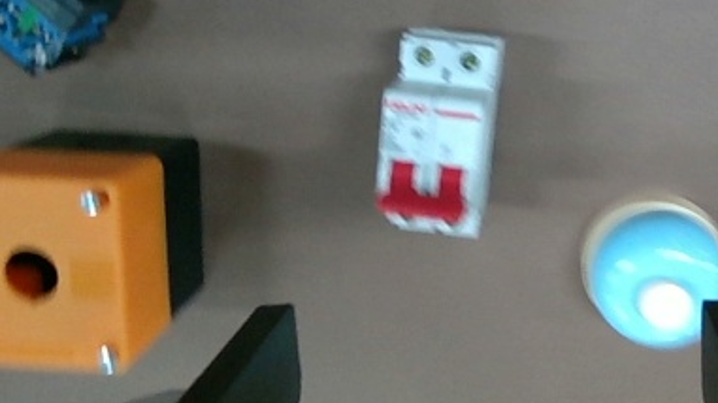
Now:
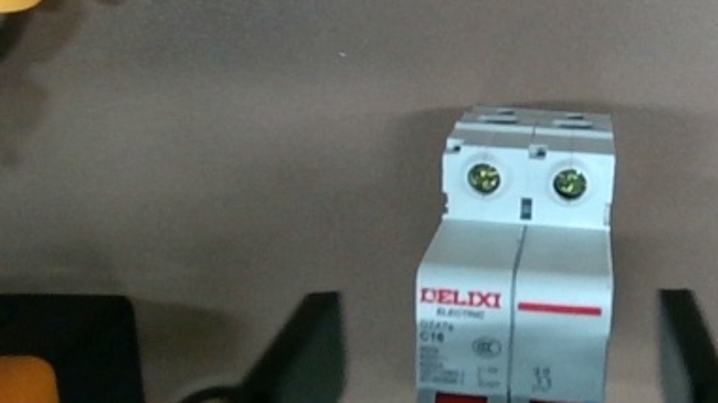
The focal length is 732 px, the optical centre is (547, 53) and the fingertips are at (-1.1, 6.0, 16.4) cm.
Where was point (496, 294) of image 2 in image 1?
[424, 106]
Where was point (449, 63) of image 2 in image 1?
[409, 0]
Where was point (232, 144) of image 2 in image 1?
[272, 43]
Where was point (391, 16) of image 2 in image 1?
out of view
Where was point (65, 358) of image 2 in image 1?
[168, 159]
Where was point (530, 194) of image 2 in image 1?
[448, 66]
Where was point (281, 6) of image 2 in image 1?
out of view
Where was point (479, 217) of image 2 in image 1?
[419, 77]
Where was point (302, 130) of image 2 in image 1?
[317, 36]
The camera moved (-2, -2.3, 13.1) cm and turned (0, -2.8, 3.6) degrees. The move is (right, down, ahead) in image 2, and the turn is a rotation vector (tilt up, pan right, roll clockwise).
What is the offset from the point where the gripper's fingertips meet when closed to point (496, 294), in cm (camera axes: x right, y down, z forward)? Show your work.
In image 1: (424, 106)
Lens distortion: small
Without the rotation = (424, 106) rotated by (0, 2.8, -3.6) degrees = (464, 112)
Disparity in y = 112 - 294 = -182 px
Pixels from centre = 112 - 53 = 59 px
Depth = (focal length · move down - pixels from centre · move ahead) / disparity = (732 · (-2.3) - 59 · 13.1) / (-182) = (-1683.6 - 772.9) / (-182) = -2456.5 / (-182) = 13.5 cm
Right of the camera = (x - centre x) · depth / focal length = (496 - 547) · 13.5 / 732 = -0.9 cm
Down from the camera = (y - centre y) · depth / focal length = (294 - 53) · 13.5 / 732 = 4.4 cm
From the fingertips = (right, down, depth) - fingertips = (-0.9, 4.4, 13.5) - (-1.1, 6.0, 16.4) = (0.2, -1.6, -2.9) cm
Between the fingers? no
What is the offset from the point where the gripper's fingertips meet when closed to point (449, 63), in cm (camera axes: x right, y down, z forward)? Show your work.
In image 1: (409, 0)
Lens distortion: small
Without the rotation = (409, 0) rotated by (0, 2.8, -3.6) degrees = (443, 8)
Disparity in y = 8 - 63 = -55 px
Pixels from centre = 8 - 53 = -45 px
Depth = (focal length · move down - pixels from centre · move ahead) / disparity = (732 · (-2.3) - (-45) · 13.1) / (-55) = (-1683.6 - (-589.5)) / (-55) = -1094.1 / (-55) = 19.9 cm
Right of the camera = (x - centre x) · depth / focal length = (449 - 547) · 19.9 / 732 = -2.7 cm
Down from the camera = (y - centre y) · depth / focal length = (63 - 53) · 19.9 / 732 = 0.3 cm
From the fingertips = (right, down, depth) - fingertips = (-2.7, 0.3, 19.9) - (-1.1, 6.0, 16.4) = (-1.6, -5.7, 3.5) cm
Between the fingers? no
